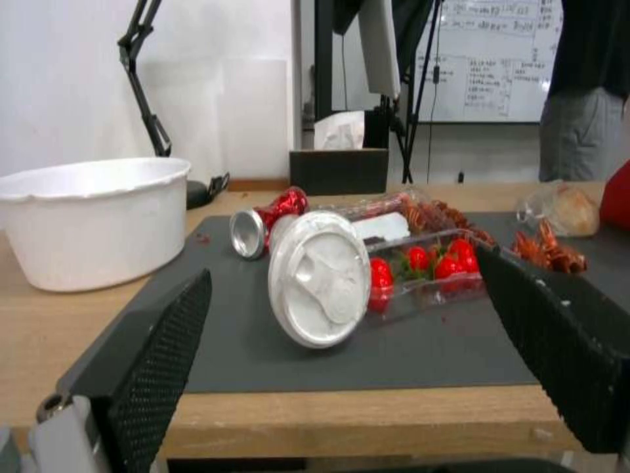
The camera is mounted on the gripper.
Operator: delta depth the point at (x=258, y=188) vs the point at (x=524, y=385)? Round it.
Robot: 56 centimeters
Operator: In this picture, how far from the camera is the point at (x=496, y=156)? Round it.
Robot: 299 centimeters
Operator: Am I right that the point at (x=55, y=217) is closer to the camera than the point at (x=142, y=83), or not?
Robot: yep
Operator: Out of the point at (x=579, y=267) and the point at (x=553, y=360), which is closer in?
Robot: the point at (x=553, y=360)
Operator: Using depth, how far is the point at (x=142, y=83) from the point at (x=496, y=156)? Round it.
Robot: 307 centimeters
